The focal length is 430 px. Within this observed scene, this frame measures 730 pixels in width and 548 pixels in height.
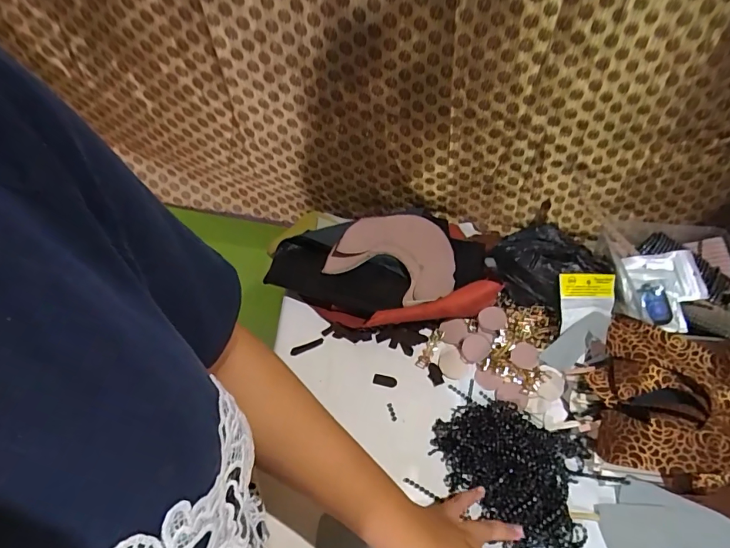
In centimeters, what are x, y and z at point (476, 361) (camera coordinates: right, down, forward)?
(13.9, 10.9, 53.3)

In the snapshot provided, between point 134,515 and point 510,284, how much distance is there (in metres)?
0.508

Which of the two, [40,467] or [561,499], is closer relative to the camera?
[40,467]

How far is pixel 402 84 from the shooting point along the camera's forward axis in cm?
56.6

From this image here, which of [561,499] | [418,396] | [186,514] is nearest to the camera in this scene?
[186,514]

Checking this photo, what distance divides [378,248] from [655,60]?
0.390 metres

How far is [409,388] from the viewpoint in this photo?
1.679 feet

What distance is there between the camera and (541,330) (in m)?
0.556

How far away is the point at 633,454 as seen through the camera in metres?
0.430

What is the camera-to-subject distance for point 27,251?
149mm

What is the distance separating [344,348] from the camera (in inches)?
21.35

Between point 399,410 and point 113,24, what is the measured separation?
0.598 metres

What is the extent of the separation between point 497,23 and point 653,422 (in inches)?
17.89

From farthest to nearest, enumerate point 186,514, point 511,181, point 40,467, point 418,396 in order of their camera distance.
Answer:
point 511,181
point 418,396
point 186,514
point 40,467

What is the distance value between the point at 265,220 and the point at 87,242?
65.2 cm

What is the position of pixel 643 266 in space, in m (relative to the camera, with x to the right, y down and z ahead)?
(0.372, -0.010, 0.573)

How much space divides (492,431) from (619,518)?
0.147 metres

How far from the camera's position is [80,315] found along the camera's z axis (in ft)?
0.522

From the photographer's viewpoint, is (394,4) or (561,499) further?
(394,4)

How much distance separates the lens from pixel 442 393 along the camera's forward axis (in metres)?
0.510

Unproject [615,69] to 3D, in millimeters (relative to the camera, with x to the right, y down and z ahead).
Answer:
(290, -236, 499)

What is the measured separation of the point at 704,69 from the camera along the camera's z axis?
49.1cm

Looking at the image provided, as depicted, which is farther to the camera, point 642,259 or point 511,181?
point 511,181
